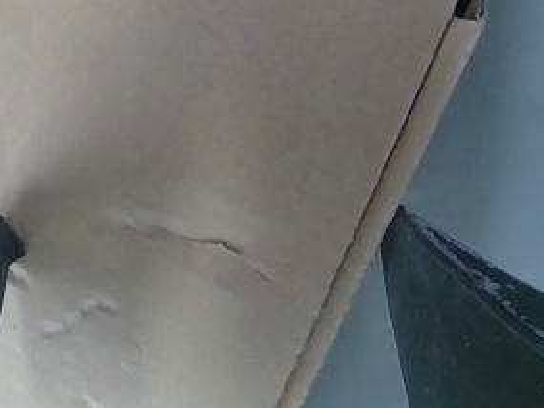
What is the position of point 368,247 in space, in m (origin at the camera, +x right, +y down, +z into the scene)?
(0.017, 0.007, 0.135)

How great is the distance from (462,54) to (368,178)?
26mm

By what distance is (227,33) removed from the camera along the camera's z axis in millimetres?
127

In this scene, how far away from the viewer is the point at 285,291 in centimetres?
14.0

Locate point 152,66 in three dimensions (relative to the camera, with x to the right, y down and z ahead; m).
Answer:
(-0.021, -0.025, 0.132)

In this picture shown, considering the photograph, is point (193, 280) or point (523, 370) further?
point (193, 280)

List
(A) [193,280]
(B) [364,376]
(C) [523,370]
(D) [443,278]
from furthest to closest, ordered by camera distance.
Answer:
(B) [364,376]
(A) [193,280]
(D) [443,278]
(C) [523,370]

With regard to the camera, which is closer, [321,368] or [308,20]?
[308,20]

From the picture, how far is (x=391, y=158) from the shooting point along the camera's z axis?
128 millimetres

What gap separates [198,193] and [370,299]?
9.6 cm

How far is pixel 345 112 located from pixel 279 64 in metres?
0.014

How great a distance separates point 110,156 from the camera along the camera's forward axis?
140 mm

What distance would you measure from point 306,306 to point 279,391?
0.061ft

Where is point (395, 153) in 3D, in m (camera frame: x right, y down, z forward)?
(0.020, -0.009, 0.128)

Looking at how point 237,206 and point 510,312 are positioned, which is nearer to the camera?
point 510,312

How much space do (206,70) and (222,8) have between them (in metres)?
0.011

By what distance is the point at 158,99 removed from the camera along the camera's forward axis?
13.4 centimetres

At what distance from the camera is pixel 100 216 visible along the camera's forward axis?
14.4cm

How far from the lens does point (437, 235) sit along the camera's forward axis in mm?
134

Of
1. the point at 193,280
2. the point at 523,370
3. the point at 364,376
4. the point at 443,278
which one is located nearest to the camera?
the point at 523,370

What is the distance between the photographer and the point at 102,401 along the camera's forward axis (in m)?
0.157

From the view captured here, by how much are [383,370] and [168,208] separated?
112mm

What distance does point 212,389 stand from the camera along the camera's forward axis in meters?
0.150
